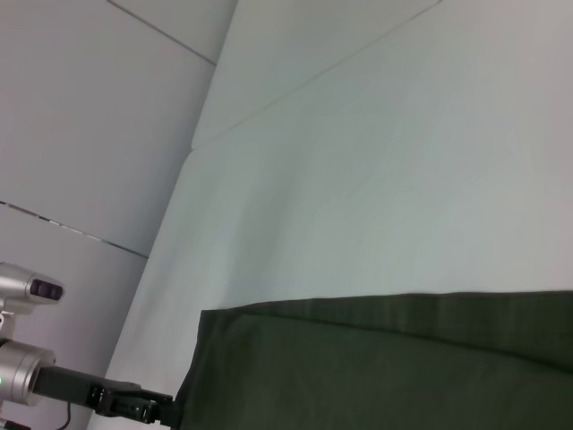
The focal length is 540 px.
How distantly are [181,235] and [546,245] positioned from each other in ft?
2.071

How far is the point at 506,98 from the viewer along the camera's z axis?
380mm

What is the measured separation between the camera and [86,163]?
970mm

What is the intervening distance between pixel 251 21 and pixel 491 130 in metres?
0.721

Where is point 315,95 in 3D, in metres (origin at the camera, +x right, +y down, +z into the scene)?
(0.028, -0.144, 0.642)

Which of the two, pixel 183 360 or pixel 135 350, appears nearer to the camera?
pixel 183 360

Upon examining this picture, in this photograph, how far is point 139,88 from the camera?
102.6cm

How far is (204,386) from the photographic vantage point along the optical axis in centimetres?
53.9

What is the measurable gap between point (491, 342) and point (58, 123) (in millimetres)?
858

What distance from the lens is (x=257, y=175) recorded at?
2.272 ft

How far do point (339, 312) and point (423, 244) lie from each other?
0.085 metres

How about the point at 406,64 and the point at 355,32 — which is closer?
the point at 406,64

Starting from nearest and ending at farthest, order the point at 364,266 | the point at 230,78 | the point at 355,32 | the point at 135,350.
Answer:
the point at 364,266 < the point at 355,32 < the point at 135,350 < the point at 230,78

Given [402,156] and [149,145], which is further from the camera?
[149,145]

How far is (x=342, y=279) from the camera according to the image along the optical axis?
17.78 inches

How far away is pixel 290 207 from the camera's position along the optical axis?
0.582 m

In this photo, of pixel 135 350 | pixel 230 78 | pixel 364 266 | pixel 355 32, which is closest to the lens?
pixel 364 266

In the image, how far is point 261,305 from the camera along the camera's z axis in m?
0.516

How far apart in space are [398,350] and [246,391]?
0.175 m

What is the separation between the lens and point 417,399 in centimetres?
32.6

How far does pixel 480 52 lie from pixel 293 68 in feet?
1.152

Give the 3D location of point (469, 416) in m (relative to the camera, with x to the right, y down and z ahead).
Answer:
(0.094, 0.106, 0.291)

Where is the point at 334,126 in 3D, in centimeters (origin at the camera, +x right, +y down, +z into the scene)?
(4.5, -9.5, 57.3)
